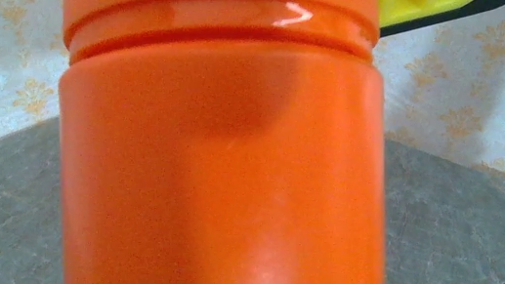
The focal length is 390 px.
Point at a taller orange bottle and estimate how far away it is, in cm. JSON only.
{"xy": [222, 95], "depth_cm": 4.8}
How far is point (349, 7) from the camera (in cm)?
5.4
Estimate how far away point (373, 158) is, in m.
0.058
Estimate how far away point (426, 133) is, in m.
0.607
